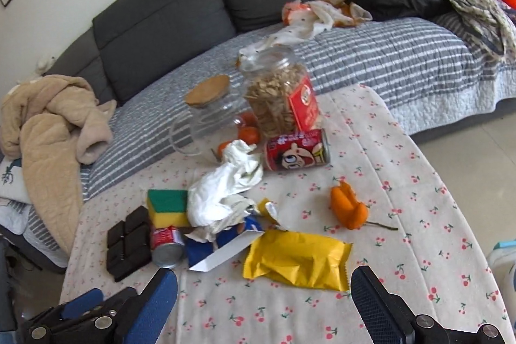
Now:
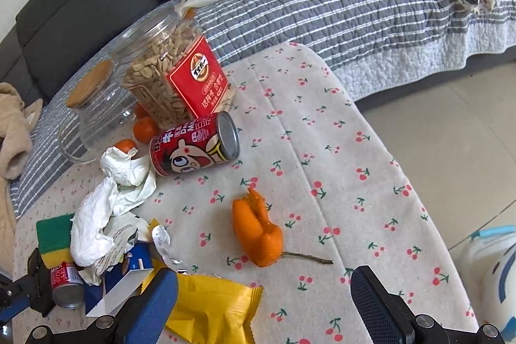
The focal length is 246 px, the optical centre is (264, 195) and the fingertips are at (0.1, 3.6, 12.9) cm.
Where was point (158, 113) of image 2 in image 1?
[266, 124]
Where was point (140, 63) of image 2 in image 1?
[264, 83]
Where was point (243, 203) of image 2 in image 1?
[338, 189]
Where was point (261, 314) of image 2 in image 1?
[351, 261]
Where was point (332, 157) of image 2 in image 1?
[395, 167]
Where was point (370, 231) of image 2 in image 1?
[420, 213]
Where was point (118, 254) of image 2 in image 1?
[237, 217]
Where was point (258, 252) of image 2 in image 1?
[351, 219]
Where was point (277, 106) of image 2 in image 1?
[355, 131]
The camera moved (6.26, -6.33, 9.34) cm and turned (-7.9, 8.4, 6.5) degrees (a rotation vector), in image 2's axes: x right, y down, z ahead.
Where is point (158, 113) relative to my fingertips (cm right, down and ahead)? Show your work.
Same point in image 1: (266, 124)
Lens distortion: too large to triangulate
Estimated depth ≈ 26.4 cm
Right of the camera ≈ -12.6 cm
Down from the camera ≈ -9.8 cm
From the fingertips = (right, down, depth) - fingertips = (-12.6, -9.8, 26.4) - (0.1, 3.6, 12.9) = (-12.7, -13.4, 13.5) cm
Between the fingers? no
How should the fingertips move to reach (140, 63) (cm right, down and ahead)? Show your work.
Same point in image 1: (264, 83)
Lens distortion: too large to triangulate
Estimated depth ≈ 19.7 cm
Right of the camera ≈ -12.4 cm
Down from the camera ≈ -13.1 cm
From the fingertips = (right, down, depth) - fingertips = (-12.4, -13.1, 19.7) - (0.1, 3.6, 12.9) = (-12.5, -16.7, 6.8) cm
Between the fingers? no
